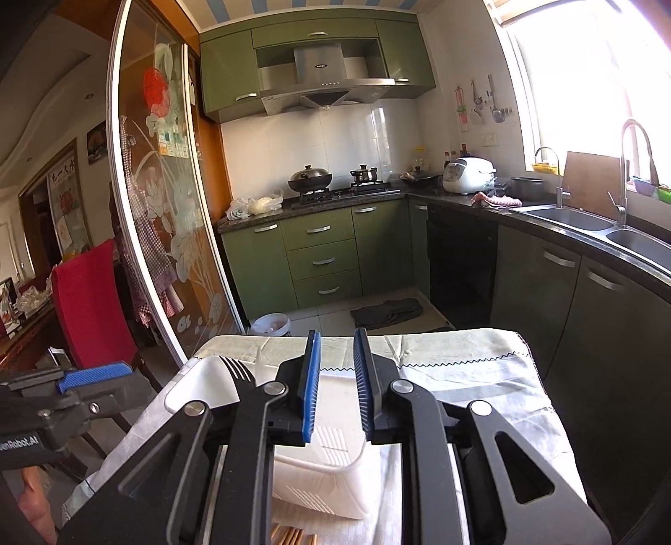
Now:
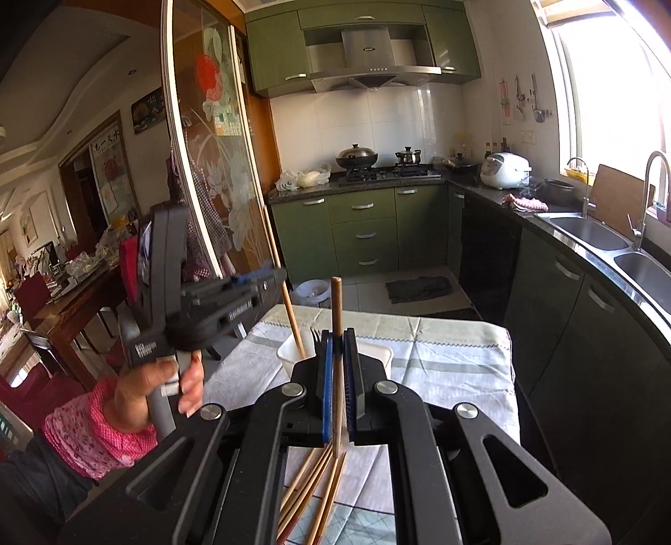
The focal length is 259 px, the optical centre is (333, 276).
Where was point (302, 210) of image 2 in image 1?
[255, 238]
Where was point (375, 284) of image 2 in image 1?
[339, 313]
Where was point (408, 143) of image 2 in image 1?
[363, 161]
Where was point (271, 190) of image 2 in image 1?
[220, 219]
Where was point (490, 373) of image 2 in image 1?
[515, 391]
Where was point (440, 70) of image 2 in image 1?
[394, 82]
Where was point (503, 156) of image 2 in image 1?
[466, 160]
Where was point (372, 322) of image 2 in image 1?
[337, 349]
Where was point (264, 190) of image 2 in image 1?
[214, 218]
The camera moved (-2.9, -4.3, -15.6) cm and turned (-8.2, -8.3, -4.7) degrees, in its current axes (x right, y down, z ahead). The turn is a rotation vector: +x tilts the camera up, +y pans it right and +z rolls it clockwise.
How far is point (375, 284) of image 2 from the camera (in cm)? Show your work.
Match in image 1: (339, 313)
Lens distortion: small
With the camera's turn undone = (339, 313) rotated by (8.2, 8.3, 4.7) degrees = (375, 278)
Disparity in y = 278 − 284 = -6 px, too small to triangulate
Estimated depth ≈ 204.5 cm
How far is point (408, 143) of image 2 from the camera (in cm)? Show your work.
Match in image 1: (363, 161)
Lens distortion: too large to triangulate
Estimated depth ≈ 195.6 cm
